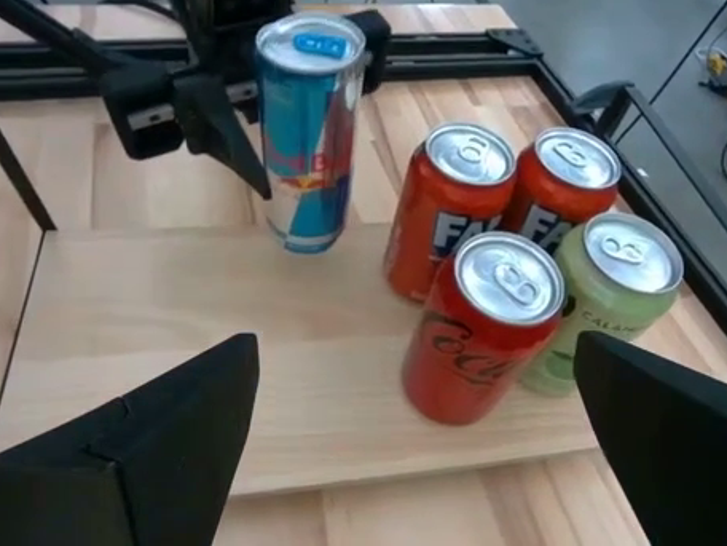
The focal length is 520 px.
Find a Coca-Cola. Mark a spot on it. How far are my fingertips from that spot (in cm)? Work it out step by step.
Where the fingertips would meet: at (424, 350), depth ~ 10.9 cm
Coca-Cola: at (482, 331), depth ~ 24.3 cm
Forward = object depth - fingertip depth = 24.3 - 10.9 = 13.4 cm
Right of the fingertips ~ 4.0 cm
Down from the fingertips ~ 1.4 cm
Total distance = sqrt(forward**2 + right**2 + down**2) = sqrt(13.4**2 + 4.0**2 + 1.4**2) = 14.1 cm
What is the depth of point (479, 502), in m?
0.343
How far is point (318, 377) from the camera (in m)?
0.335
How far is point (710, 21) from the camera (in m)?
2.836
